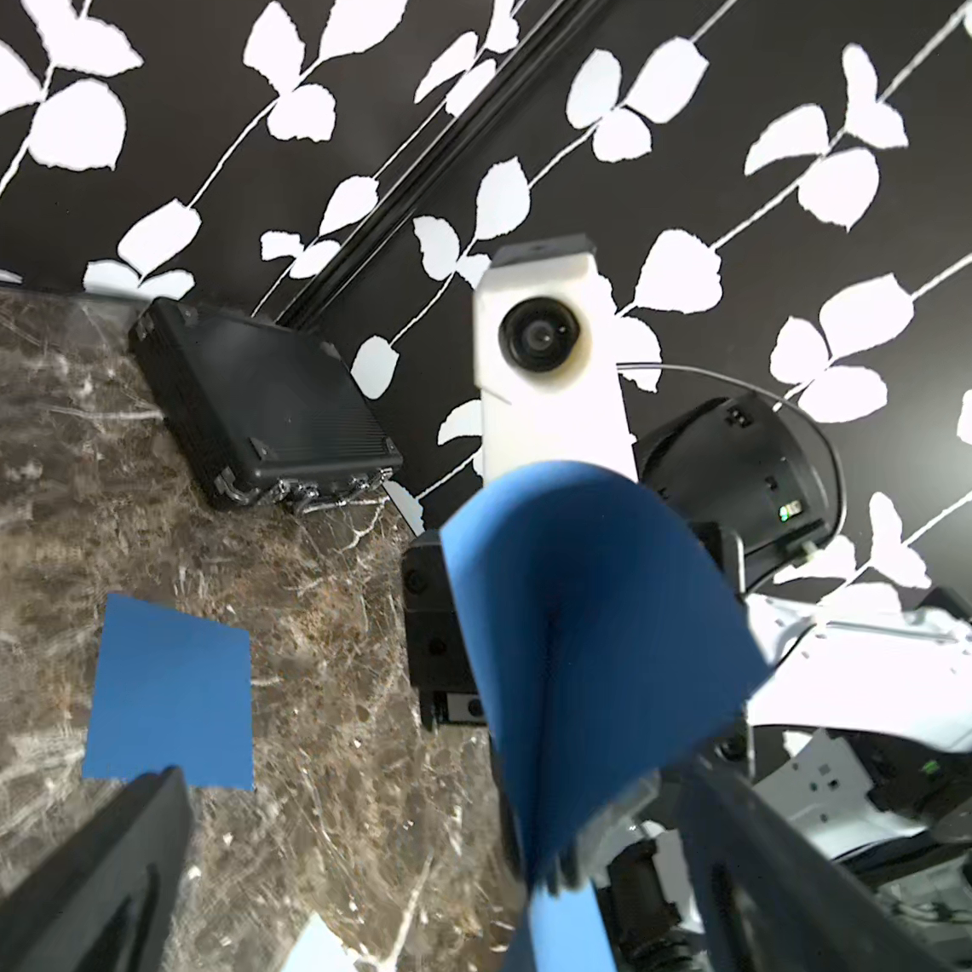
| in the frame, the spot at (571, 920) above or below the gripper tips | Below |
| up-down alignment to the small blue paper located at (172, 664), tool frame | 217 millimeters down |
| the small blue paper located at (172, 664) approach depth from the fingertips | 249 millimeters |
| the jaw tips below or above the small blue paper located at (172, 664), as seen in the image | Below |
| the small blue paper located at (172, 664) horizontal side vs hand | Left |
